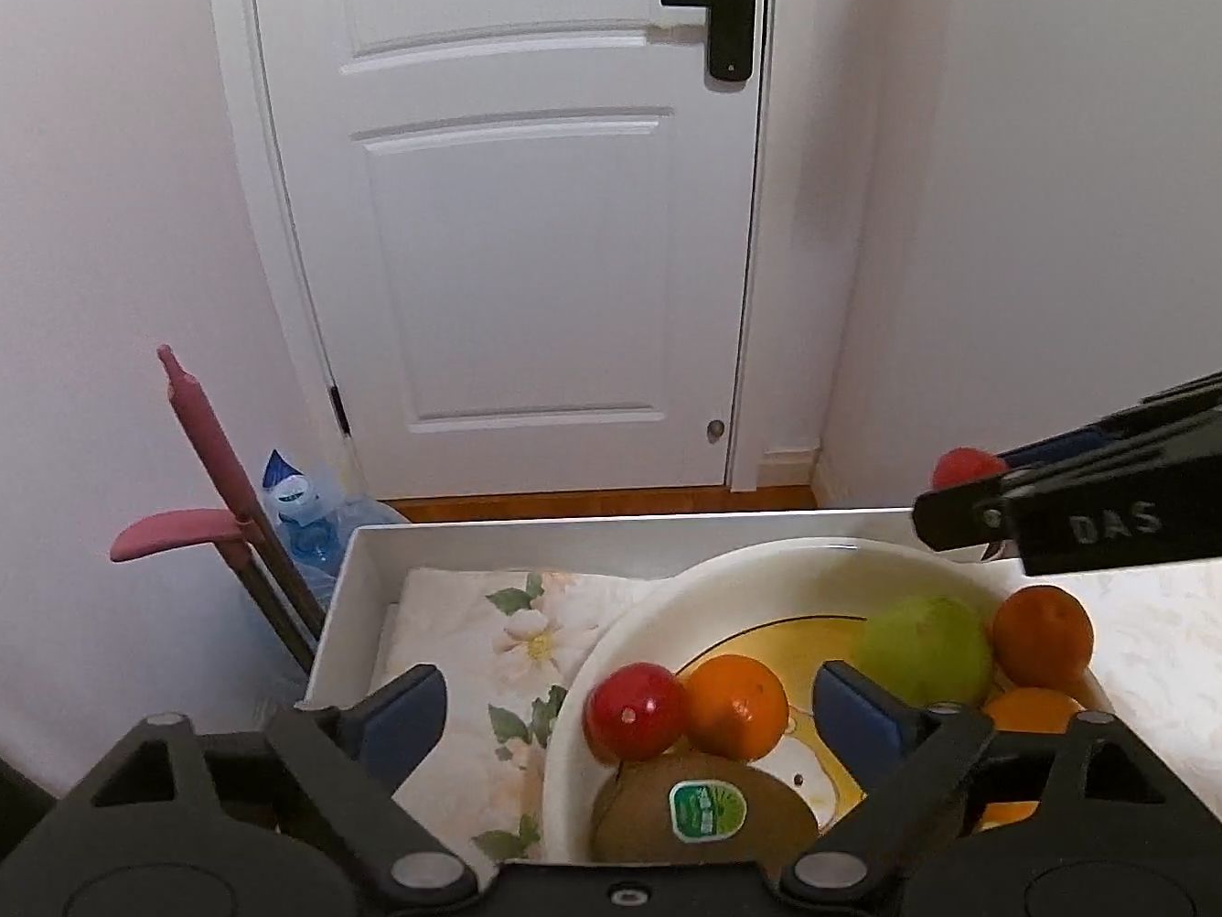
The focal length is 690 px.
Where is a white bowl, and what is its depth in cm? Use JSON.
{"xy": [631, 617], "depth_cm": 23.0}
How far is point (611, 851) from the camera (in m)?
0.172
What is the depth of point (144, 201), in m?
0.622
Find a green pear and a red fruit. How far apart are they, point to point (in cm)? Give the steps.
Green pear: at (928, 650), depth ≈ 19.9 cm
Red fruit: at (636, 710), depth ≈ 19.1 cm
Gap in the image plane ≈ 9.4 cm
Depth gap = 19.9 - 19.1 = 0.8 cm
Total distance = √(gap in the image plane² + depth gap²) = √(9.4² + 0.8²) = 9.4 cm
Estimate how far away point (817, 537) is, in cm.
25.5
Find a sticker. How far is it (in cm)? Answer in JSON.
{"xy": [702, 814], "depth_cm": 17.0}
